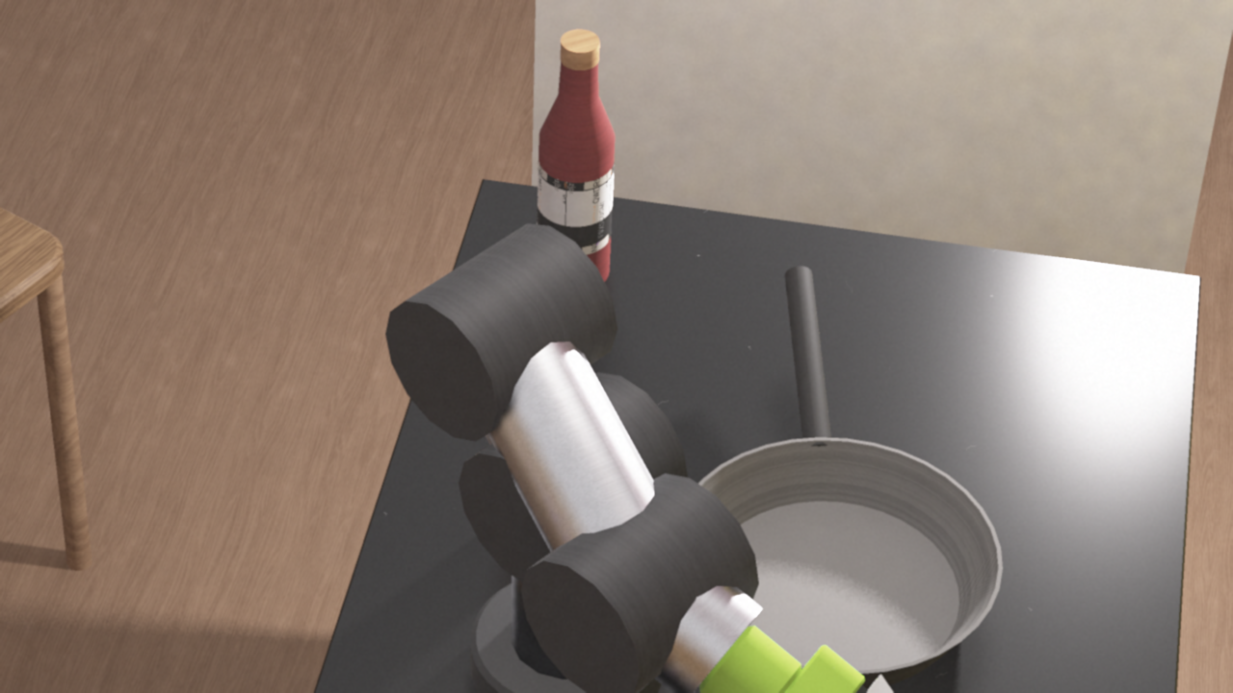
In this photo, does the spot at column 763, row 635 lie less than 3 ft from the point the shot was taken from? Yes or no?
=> No
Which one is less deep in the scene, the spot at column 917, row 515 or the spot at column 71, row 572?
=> It looks like the spot at column 917, row 515 is nearer.
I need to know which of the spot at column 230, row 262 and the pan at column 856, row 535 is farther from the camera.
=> That's the spot at column 230, row 262.
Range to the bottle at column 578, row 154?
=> Around 8.2 ft.
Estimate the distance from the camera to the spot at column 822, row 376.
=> Roughly 8.1 ft.
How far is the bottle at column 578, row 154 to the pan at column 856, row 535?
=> 1.2 ft or so.
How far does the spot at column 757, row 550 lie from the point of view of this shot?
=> 7.8 ft or so.
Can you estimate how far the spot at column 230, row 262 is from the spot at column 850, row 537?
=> It's about 5.8 ft.
